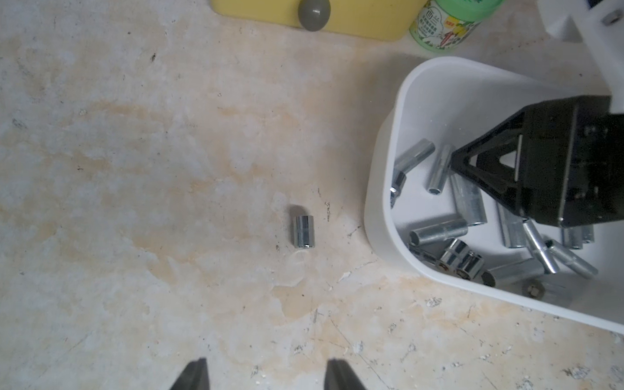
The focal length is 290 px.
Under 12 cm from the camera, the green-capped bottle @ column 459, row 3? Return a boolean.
false
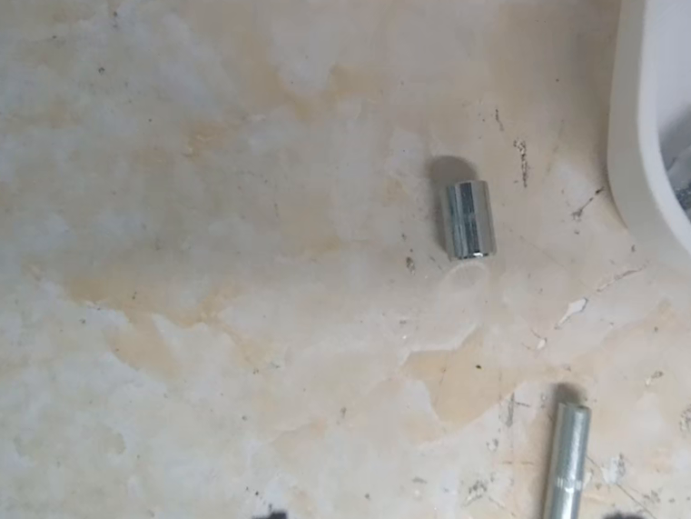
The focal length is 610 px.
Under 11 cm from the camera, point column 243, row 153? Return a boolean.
false
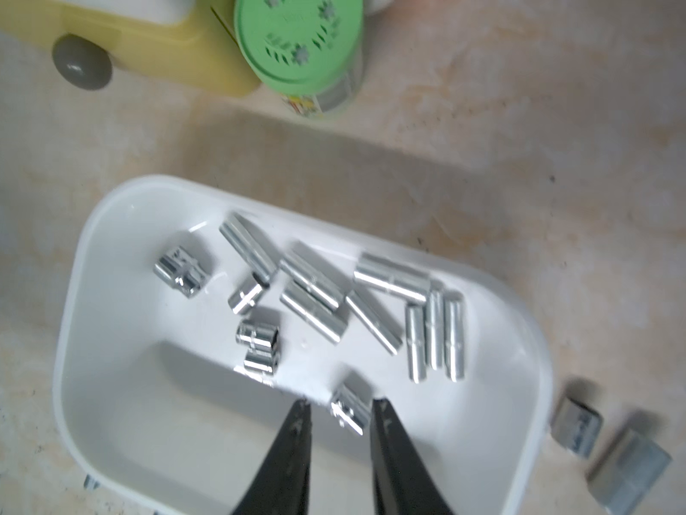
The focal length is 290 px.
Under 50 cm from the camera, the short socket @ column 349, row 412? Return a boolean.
true
